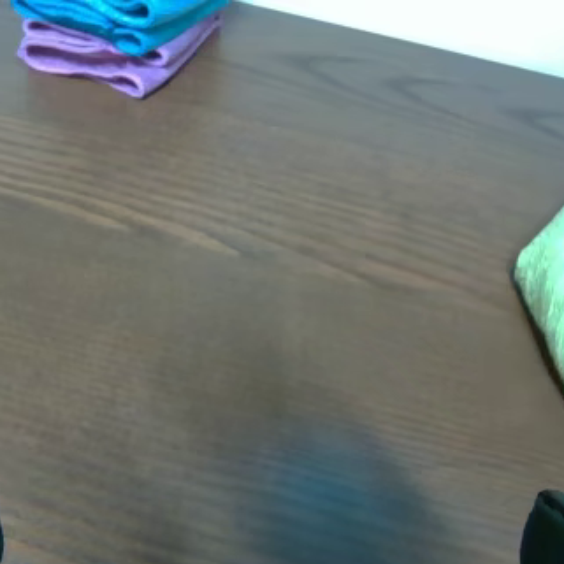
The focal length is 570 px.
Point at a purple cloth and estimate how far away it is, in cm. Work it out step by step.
Pixel: (64, 51)
Edges: (23, 61), (192, 54)
Size in pixels = √((192 − 23)² + (61 − 54)²) = 169 px
Real size ≈ 12.6 cm
Depth = focal length × real size / size in pixels = 570 × 12.6 / 169 = 42.5 cm
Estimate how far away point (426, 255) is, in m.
0.346
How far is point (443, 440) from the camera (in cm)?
26.1
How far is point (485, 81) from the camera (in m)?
0.525
